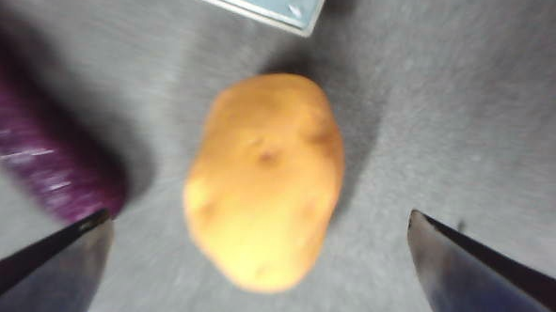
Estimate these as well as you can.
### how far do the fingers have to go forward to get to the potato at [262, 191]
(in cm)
2.1 cm

